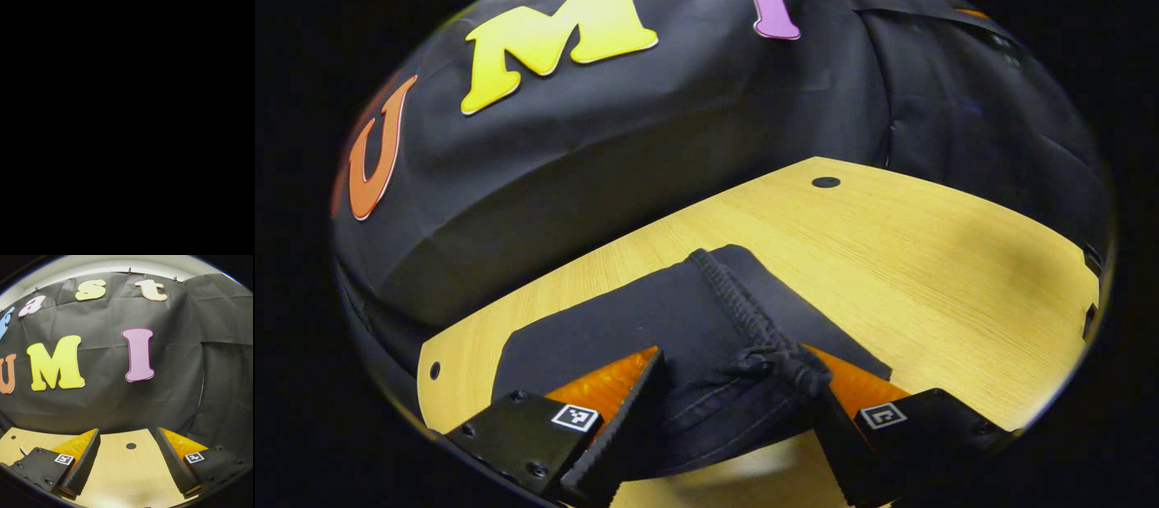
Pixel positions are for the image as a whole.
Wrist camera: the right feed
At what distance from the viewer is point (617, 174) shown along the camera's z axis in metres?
0.36

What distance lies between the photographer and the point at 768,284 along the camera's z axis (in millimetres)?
226

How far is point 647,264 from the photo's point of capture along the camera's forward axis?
31.7cm

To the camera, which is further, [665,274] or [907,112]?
[907,112]

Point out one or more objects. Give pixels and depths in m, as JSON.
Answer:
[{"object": "dark jeans", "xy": [670, 318], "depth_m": 0.212}, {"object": "wooden tabletop", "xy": [932, 261], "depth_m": 0.195}]

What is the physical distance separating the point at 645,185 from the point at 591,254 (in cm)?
14.7

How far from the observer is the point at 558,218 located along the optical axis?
0.35 meters

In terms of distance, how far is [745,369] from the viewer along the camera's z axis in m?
0.13

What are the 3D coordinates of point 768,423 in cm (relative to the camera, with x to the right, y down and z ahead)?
(3.0, 10.3, 11.0)

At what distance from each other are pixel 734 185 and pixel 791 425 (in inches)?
17.25

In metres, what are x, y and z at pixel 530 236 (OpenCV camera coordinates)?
(-0.269, -0.029, 0.333)

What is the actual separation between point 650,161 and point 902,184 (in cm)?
42.3

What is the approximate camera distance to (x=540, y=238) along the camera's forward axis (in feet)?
1.13

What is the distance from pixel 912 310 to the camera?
0.16 m

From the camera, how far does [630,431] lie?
0.260 feet

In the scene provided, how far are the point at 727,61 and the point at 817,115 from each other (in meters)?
0.26

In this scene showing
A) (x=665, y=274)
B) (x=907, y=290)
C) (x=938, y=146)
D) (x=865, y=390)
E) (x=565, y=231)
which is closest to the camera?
(x=865, y=390)

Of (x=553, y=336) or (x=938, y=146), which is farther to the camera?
(x=938, y=146)
